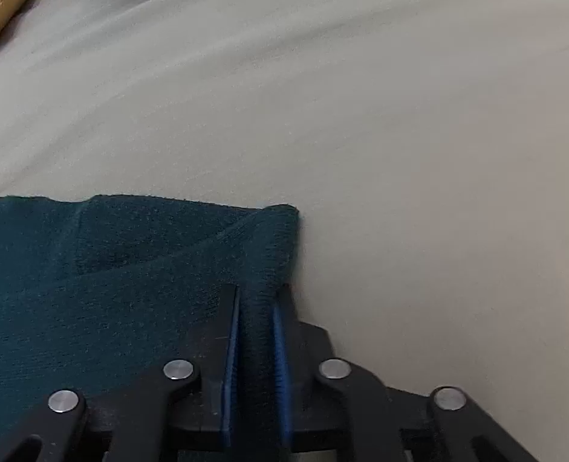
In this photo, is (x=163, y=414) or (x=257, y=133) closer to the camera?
(x=163, y=414)

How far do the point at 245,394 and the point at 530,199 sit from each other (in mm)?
107

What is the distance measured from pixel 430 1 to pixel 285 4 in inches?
3.19

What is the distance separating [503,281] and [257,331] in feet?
0.24

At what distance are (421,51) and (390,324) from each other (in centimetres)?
11.6

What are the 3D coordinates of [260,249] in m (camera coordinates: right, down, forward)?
(-0.007, 0.006, 0.118)

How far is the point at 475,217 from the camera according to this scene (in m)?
0.10

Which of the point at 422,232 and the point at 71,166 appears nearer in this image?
the point at 422,232

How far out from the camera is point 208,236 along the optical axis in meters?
0.13

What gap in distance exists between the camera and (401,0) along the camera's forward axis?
16.3 cm

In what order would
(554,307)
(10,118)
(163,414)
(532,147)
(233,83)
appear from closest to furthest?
(163,414) < (554,307) < (532,147) < (233,83) < (10,118)

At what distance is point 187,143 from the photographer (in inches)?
5.64

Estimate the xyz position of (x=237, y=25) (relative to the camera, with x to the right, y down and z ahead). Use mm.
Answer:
(-24, -112, 179)

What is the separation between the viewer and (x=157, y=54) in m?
0.18

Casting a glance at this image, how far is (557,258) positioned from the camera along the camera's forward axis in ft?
0.30

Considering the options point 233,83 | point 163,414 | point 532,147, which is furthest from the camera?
point 233,83

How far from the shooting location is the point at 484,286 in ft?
0.31

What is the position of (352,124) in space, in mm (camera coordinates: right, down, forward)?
(25, -38, 130)

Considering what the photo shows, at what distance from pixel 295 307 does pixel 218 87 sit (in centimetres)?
10.4

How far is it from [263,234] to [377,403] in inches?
2.65

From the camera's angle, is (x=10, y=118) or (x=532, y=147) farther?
(x=10, y=118)

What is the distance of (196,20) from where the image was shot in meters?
0.19

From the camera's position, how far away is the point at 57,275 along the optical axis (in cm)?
13.1
